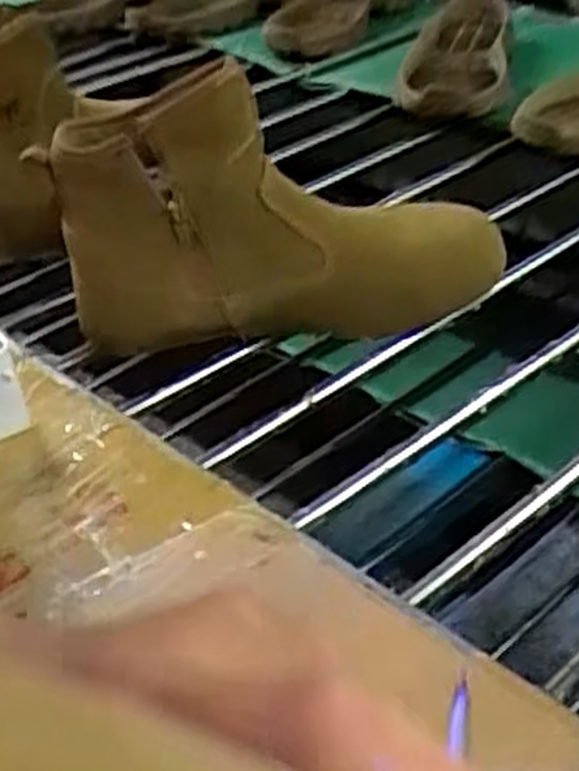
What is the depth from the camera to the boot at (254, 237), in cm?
57.7
